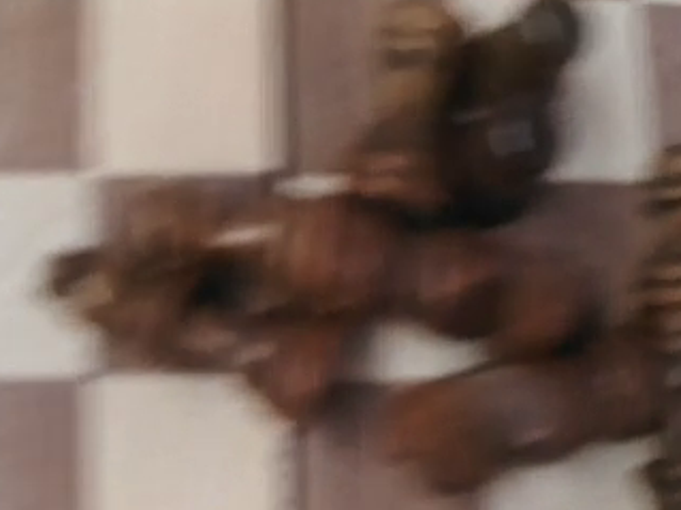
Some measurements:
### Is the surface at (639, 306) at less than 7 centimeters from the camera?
no

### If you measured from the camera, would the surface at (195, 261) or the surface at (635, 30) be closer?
the surface at (195, 261)

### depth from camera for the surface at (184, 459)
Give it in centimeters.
15 centimeters

